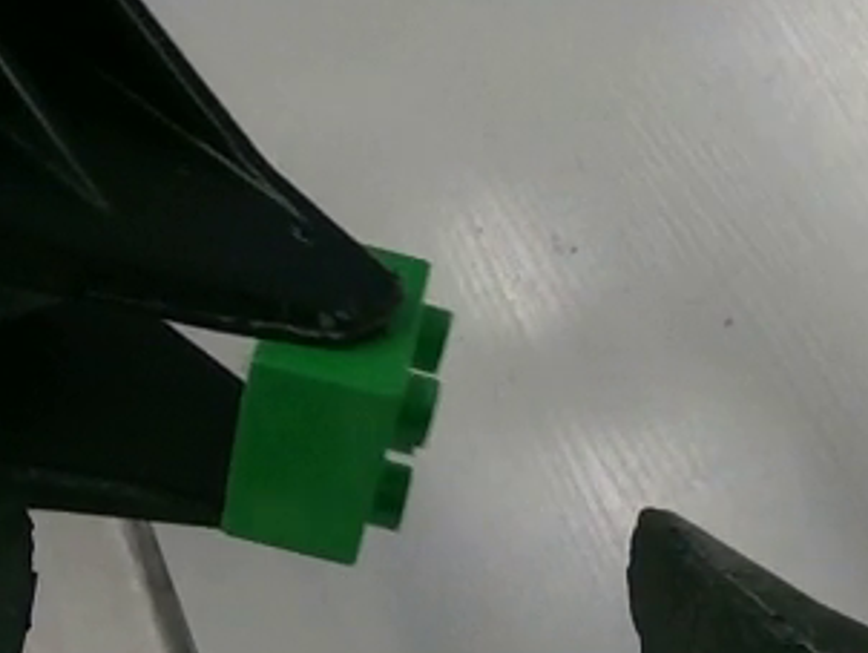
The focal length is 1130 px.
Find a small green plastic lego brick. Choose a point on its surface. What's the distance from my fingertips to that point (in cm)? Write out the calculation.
Where the fingertips would meet: at (327, 532), depth ≈ 14.9 cm
Small green plastic lego brick: at (326, 412), depth ≈ 13.8 cm
Forward = object depth - fingertip depth = 13.8 - 14.9 = -1.1 cm
Right of the fingertips ≈ 0.0 cm
Down from the fingertips ≈ -1.6 cm
Total distance = sqrt(forward^2 + right^2 + down^2) = sqrt((-1.1)^2 + 0.0^2 + (-1.6)^2) = 1.9 cm
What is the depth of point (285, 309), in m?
0.14
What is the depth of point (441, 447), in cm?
46.9
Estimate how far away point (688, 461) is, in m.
0.41
